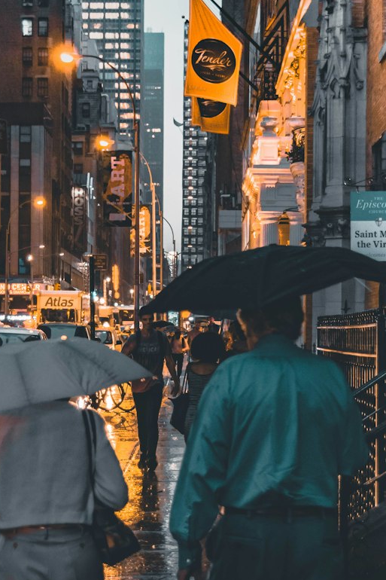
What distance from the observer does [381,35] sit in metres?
21.1

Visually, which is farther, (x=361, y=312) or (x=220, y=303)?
(x=361, y=312)

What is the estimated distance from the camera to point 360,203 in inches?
546

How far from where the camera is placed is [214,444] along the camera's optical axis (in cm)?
471

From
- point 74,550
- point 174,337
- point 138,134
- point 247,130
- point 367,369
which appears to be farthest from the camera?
point 247,130

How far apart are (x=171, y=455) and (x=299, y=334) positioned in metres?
14.6

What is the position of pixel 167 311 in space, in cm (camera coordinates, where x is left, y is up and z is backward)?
(10, -9, -510)

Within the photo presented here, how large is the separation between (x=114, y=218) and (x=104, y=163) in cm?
537

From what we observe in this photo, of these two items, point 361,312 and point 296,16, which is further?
point 296,16

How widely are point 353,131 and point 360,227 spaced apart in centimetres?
910

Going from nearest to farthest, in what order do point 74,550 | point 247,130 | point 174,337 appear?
1. point 74,550
2. point 174,337
3. point 247,130

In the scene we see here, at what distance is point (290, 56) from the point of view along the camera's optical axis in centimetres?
3296

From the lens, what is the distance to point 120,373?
4761 mm

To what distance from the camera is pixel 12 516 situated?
4.57 meters

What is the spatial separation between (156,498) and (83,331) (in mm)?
15673

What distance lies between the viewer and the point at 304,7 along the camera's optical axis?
2846cm

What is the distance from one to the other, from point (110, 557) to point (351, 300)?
20391 mm

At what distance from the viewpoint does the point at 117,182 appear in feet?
175

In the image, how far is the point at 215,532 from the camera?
15.8ft

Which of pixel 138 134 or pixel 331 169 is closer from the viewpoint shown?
pixel 331 169

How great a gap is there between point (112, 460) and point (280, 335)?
828 millimetres

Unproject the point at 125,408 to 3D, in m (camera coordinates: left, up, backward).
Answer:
(1.68, -2.94, -30.77)

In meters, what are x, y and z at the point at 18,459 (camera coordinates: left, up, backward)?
(0.65, -0.64, -4.65)
